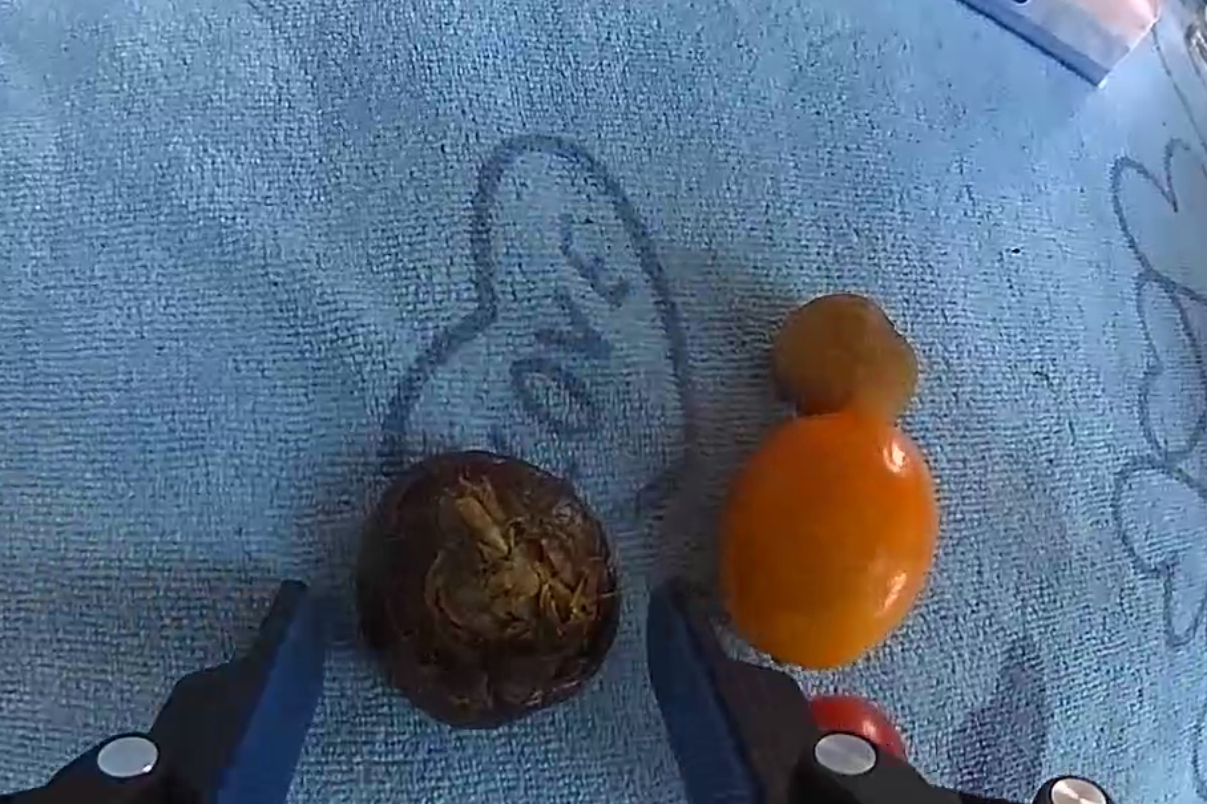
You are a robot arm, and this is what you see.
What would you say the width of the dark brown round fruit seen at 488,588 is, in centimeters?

3.8 cm

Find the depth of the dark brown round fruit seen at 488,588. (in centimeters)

11.0 cm

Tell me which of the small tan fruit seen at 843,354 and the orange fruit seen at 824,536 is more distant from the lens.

the small tan fruit

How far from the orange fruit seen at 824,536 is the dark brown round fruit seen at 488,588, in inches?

2.0 in

